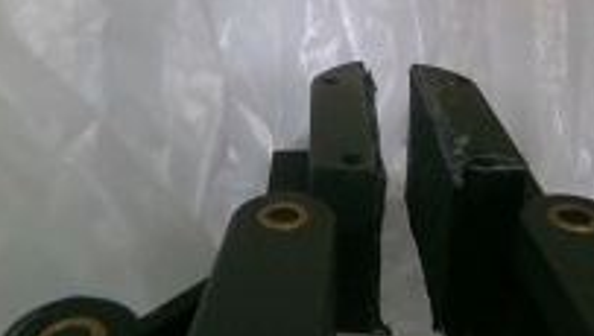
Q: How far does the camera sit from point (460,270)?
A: Point (460,270) sits about 8.1cm away.
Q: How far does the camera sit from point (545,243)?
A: Point (545,243) sits about 6.9cm away.
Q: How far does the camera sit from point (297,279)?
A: Point (297,279) sits about 6.5cm away.
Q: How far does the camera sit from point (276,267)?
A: Point (276,267) sits about 6.7cm away.
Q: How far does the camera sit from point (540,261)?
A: Point (540,261) sits about 6.8cm away.
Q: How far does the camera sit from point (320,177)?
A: Point (320,177) sits about 8.1cm away.
